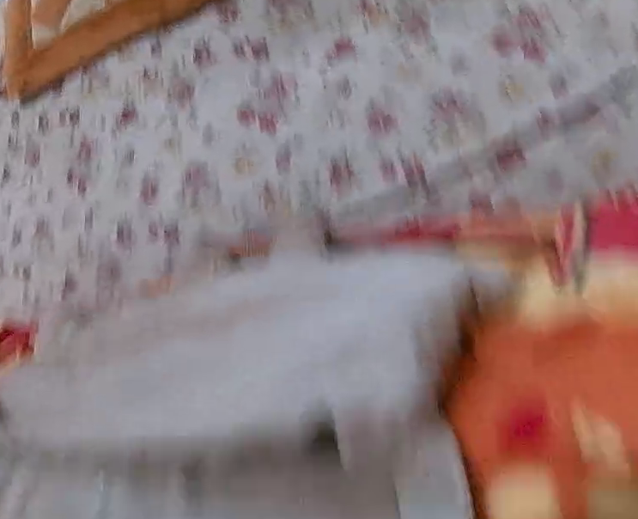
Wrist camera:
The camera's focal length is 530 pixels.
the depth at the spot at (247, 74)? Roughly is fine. 56 cm
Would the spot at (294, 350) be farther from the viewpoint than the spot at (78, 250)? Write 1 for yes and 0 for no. 0
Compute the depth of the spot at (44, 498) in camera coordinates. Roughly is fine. 27 cm
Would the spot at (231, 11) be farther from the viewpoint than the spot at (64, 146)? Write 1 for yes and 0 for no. 0
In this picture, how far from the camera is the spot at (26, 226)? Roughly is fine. 67 cm
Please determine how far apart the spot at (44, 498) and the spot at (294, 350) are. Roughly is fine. 19 cm
